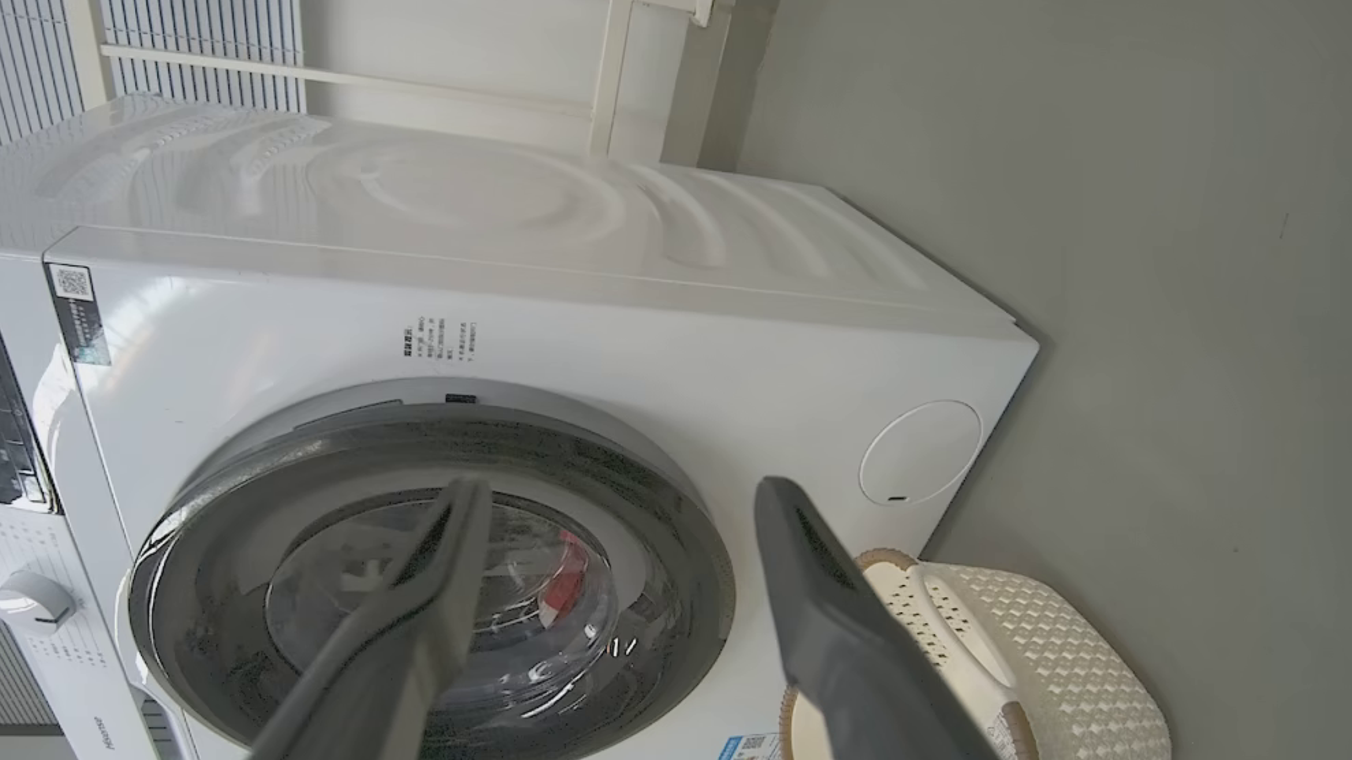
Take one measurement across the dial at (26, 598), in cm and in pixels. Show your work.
Real size ≈ 5.3 cm
Opposite edges: (3, 583), (62, 623)
Size in pixels = √((62 − 3)² + (623 − 583)²) = 71 px
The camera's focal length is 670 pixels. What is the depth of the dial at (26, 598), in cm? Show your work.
Depth = focal length × real size / size in pixels = 670 × 5.3 / 71 = 50.0 cm
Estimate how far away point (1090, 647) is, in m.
0.47
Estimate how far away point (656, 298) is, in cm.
47.3
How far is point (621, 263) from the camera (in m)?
0.51
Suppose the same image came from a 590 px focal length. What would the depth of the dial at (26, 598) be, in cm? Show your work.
Depth = focal length × real size / size in pixels = 590 × 5.3 / 71 = 44.0 cm
